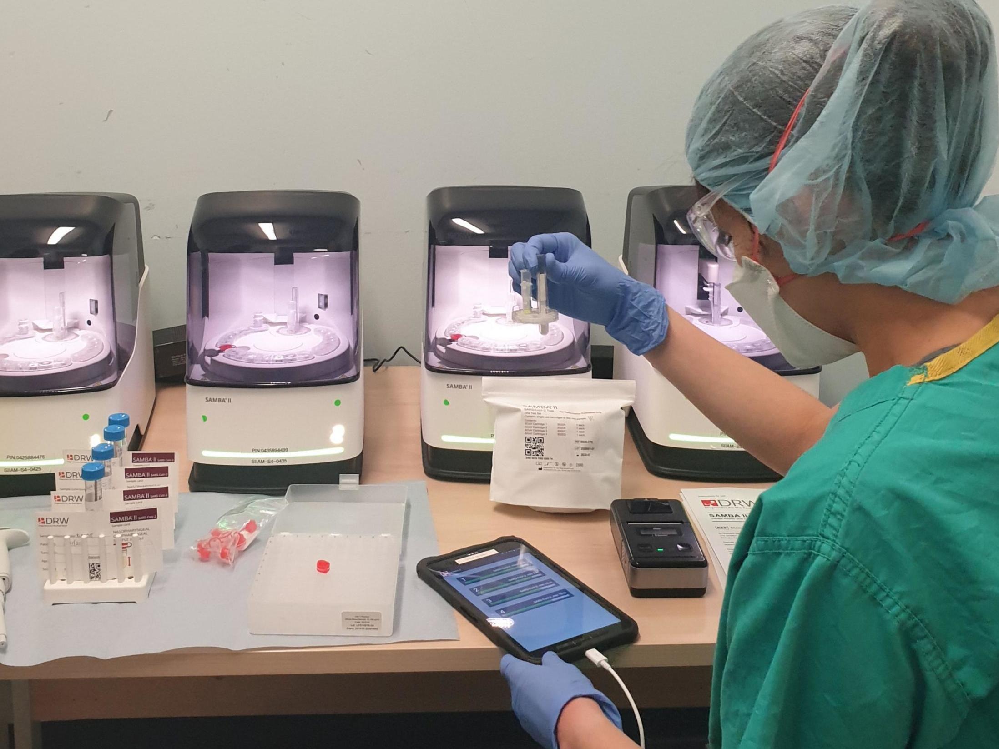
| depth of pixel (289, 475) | 143 cm. |
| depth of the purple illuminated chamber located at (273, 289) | 148 cm. |
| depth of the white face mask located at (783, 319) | 113 cm. |
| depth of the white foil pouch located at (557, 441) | 140 cm. |
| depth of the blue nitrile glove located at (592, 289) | 137 cm. |
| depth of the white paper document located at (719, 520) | 139 cm. |
